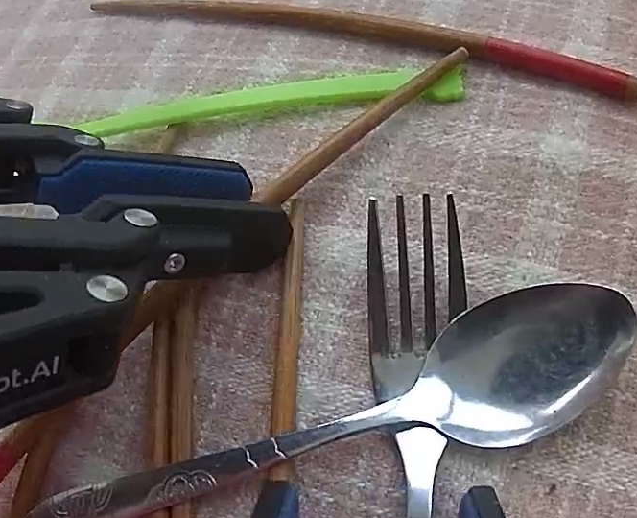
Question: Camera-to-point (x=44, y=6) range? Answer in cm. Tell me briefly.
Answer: In camera coordinates, point (x=44, y=6) has a depth of 25.9 cm.

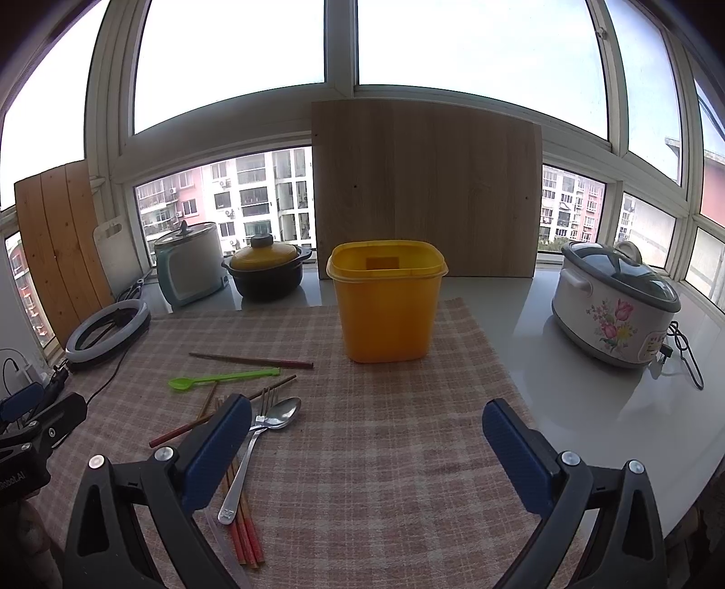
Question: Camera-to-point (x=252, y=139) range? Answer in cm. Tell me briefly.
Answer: In camera coordinates, point (x=252, y=139) has a depth of 51.5 cm.

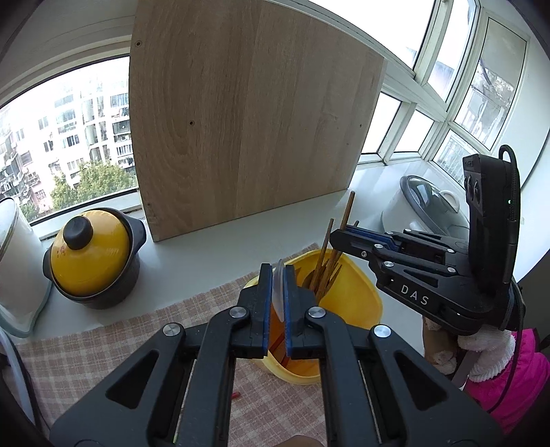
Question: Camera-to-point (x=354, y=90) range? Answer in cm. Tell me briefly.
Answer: In camera coordinates, point (x=354, y=90) has a depth of 39.3 cm.

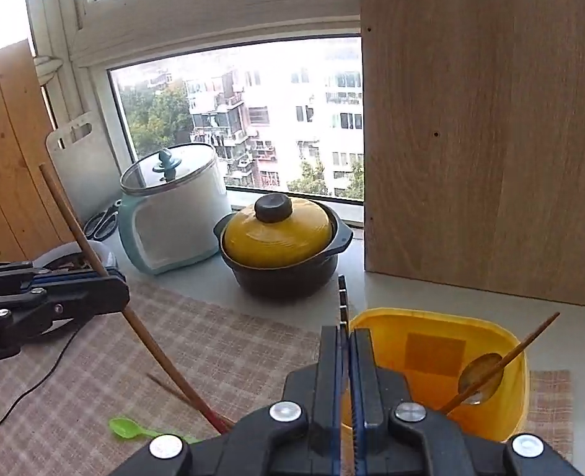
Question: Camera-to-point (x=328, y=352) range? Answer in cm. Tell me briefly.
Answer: In camera coordinates, point (x=328, y=352) has a depth of 10.6 cm.

